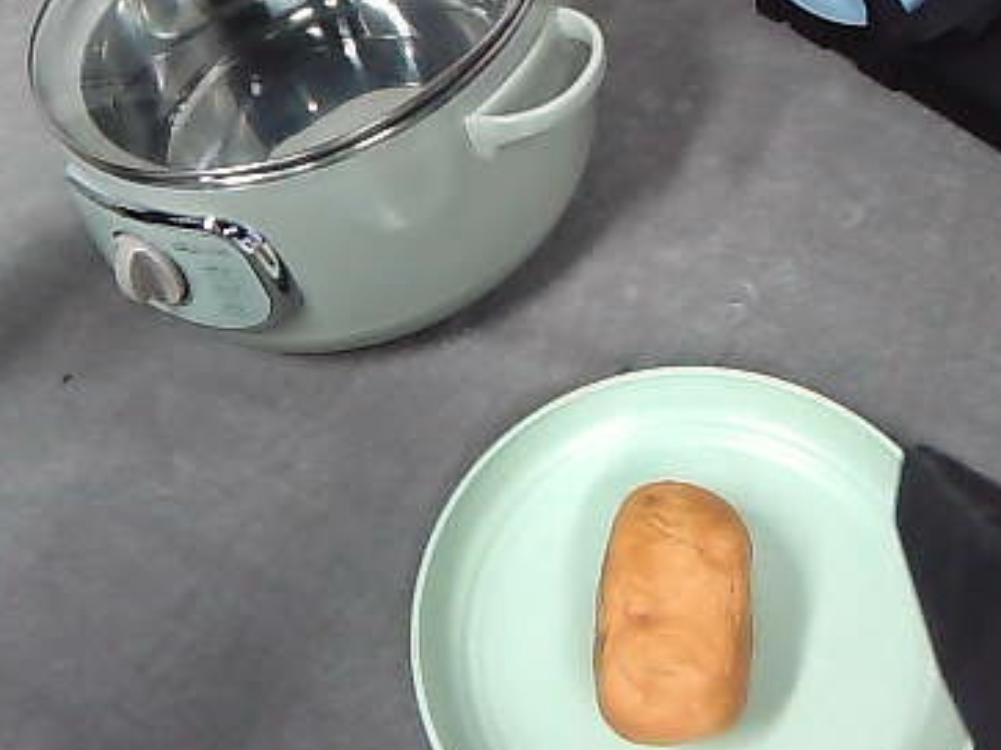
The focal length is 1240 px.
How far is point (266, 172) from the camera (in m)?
0.488
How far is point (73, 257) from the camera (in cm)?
67.5
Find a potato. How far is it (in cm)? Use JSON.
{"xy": [676, 569], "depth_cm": 42.0}
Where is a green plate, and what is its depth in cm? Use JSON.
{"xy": [847, 748], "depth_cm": 41.7}
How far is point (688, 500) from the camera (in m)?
0.442
